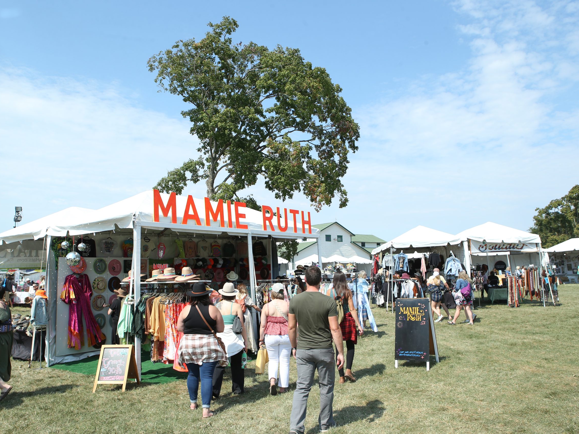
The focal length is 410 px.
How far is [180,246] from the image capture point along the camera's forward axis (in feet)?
33.3

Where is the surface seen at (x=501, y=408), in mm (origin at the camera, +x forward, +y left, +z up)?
(4504, -2323, -2104)

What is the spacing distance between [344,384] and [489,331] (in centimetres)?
515

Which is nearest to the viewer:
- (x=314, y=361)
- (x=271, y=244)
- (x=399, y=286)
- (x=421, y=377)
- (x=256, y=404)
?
(x=314, y=361)

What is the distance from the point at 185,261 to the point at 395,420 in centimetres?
695

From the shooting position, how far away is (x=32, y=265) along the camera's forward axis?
11892 millimetres

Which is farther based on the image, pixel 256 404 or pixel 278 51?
pixel 278 51

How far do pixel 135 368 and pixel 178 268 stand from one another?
426 cm

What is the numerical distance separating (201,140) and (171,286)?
12946 millimetres

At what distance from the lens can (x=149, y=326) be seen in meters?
6.30

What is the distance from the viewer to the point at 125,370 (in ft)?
18.7

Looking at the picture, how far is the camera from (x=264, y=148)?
61.4ft

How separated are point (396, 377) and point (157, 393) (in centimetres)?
340

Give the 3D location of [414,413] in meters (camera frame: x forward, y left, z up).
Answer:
(4.55, -1.39, -2.18)

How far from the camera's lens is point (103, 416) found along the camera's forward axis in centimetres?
472

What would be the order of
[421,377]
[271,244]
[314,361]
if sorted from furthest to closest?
1. [271,244]
2. [421,377]
3. [314,361]

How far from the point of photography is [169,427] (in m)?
4.34

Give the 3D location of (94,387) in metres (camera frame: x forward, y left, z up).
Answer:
(5.63, 2.70, -2.36)

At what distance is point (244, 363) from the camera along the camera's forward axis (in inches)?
218

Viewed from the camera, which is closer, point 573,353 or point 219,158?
point 573,353

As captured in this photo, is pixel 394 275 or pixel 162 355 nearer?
pixel 162 355

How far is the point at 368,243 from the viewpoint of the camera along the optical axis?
52.6m

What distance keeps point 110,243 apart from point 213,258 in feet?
8.98
